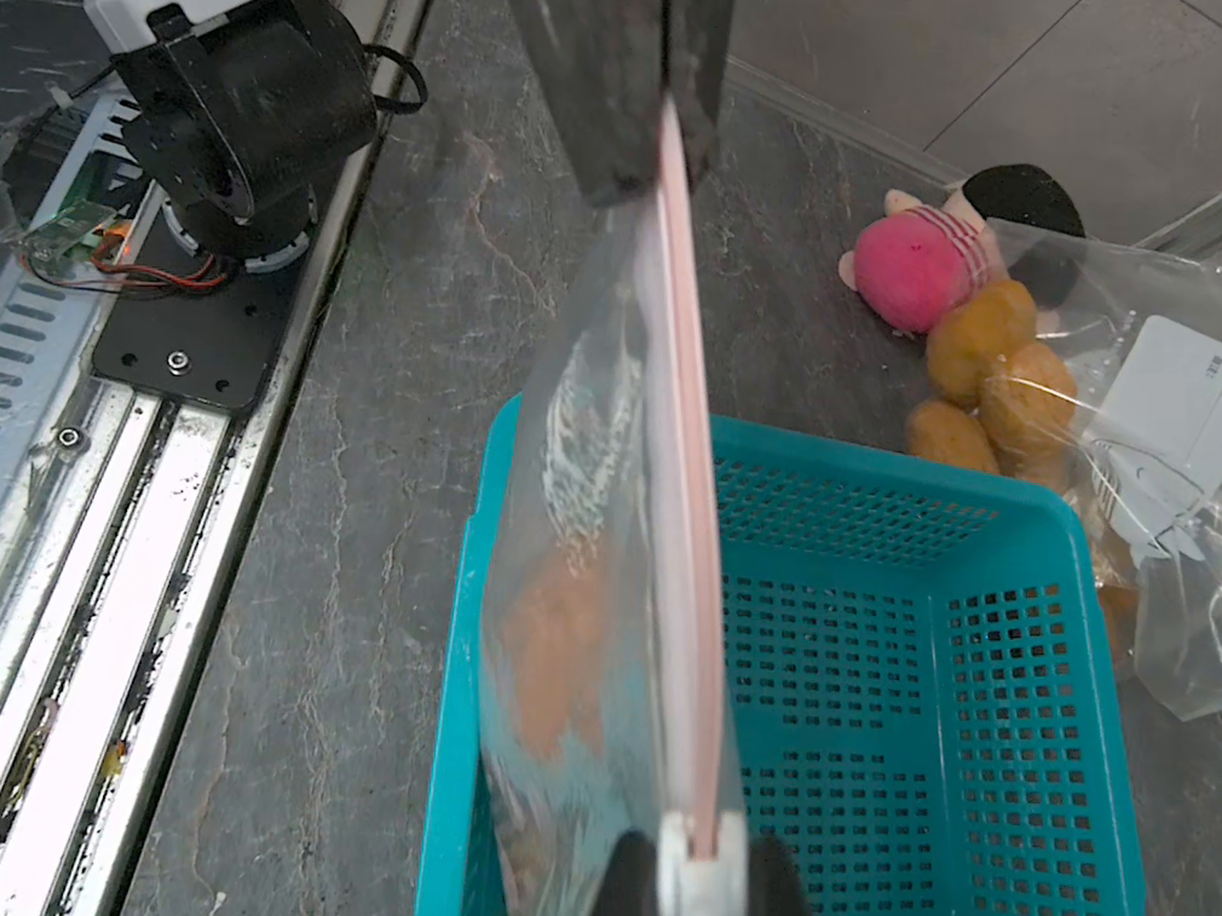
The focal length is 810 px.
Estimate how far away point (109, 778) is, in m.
0.342
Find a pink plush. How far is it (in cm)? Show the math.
Pixel: (923, 264)
Edges: (869, 303), (966, 221)
Size in pixels = sqrt((966 - 869)^2 + (303 - 221)^2) = 127 px
Actual size: about 8.6 cm
Depth = focal length * actual size / size in pixels = 810 * 8.6 / 127 = 54.9 cm
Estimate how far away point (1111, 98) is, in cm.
69.2
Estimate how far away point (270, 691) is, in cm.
36.9
